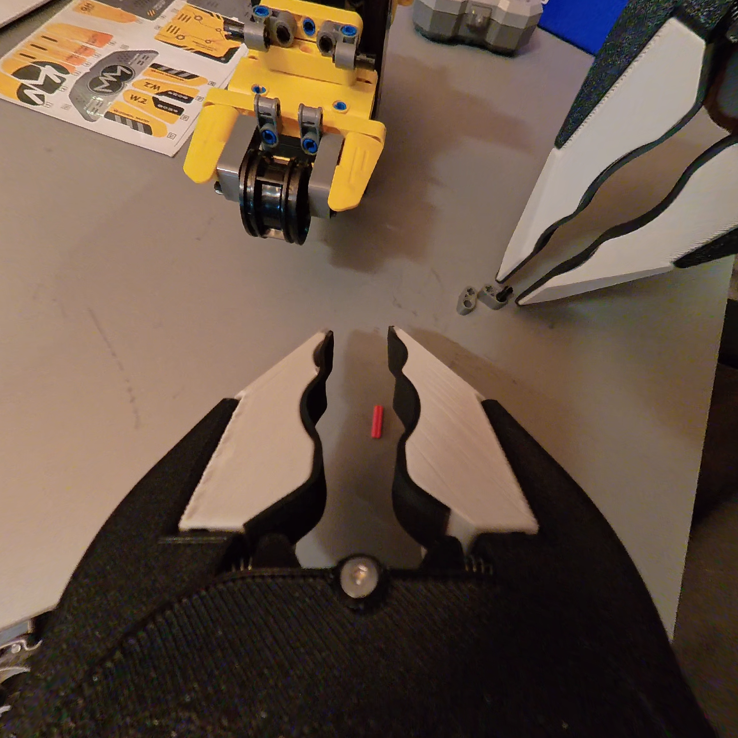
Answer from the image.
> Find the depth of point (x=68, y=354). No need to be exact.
around 15 centimetres
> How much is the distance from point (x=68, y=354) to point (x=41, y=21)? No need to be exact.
around 26 centimetres
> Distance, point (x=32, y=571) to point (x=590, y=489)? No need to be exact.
around 24 centimetres
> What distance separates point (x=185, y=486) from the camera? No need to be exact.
around 7 centimetres
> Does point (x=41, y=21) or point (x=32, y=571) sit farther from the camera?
point (x=41, y=21)
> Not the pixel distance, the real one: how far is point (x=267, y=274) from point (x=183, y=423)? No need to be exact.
around 9 centimetres
